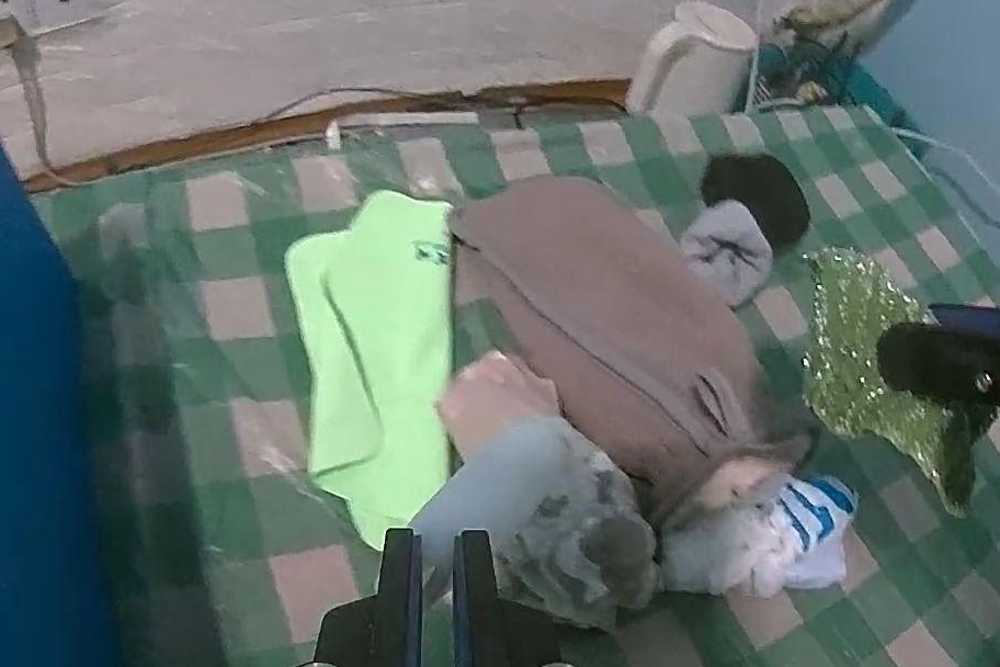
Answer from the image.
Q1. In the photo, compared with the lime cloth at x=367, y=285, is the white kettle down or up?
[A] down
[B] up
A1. [B] up

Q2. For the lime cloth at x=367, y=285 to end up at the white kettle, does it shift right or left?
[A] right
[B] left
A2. [A] right

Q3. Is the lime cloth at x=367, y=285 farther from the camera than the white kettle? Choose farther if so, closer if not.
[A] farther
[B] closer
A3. [B] closer

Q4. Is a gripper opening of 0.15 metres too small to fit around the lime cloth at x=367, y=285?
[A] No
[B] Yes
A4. [A] No

